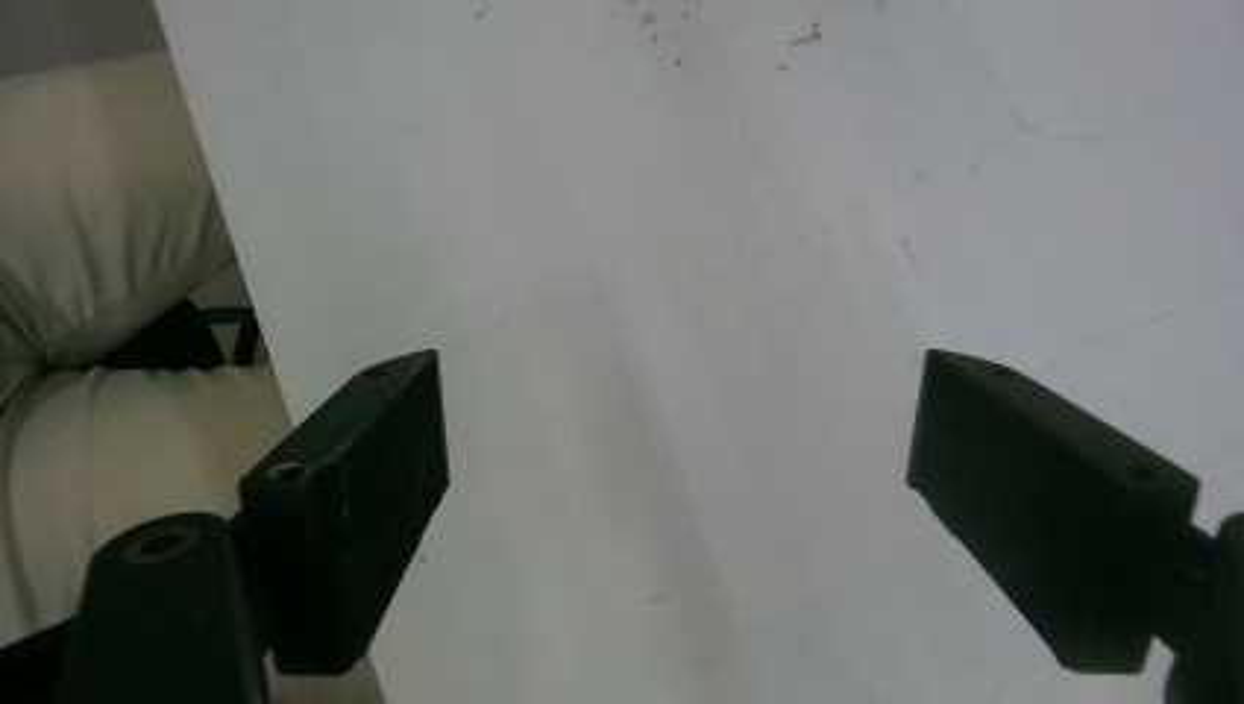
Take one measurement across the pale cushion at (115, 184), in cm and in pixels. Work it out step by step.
Actual size ≈ 18.9 cm
Opposite edges: (115, 60), (115, 344)
Apparent size = 344 − 60 = 284 px
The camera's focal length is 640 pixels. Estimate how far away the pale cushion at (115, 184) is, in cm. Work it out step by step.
Depth = focal length × actual size ÷ apparent size = 640 × 18.9 ÷ 284 = 42.6 cm
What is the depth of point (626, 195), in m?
0.245
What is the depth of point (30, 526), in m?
0.324
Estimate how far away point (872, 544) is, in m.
0.224
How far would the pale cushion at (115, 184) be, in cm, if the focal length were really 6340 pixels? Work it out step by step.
Depth = focal length × actual size ÷ apparent size = 6340 × 18.9 ÷ 284 = 421.9 cm
